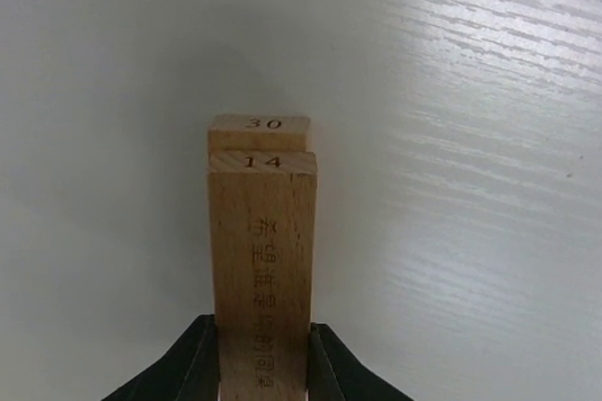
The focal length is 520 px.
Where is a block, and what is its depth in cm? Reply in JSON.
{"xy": [262, 190], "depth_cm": 11.4}
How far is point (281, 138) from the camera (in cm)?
12.1
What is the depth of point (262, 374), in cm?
13.9
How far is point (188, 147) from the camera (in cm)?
14.1
